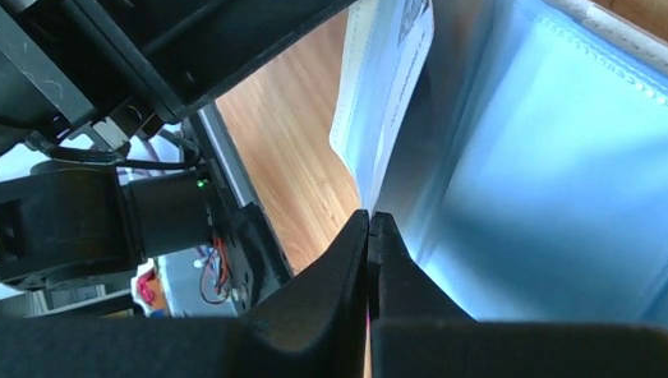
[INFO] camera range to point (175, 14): 17.6 centimetres
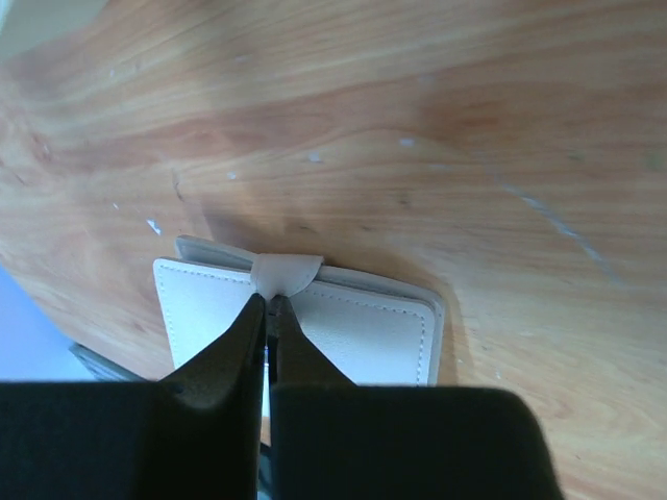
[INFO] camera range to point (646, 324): 10.7 centimetres
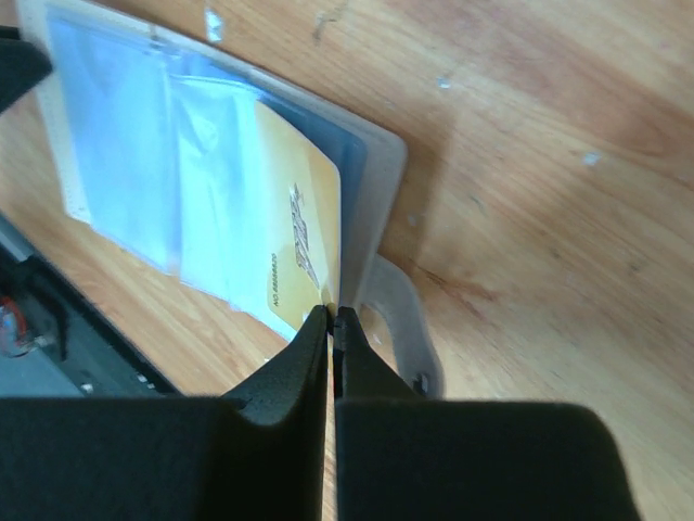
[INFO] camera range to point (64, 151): 21.3 centimetres
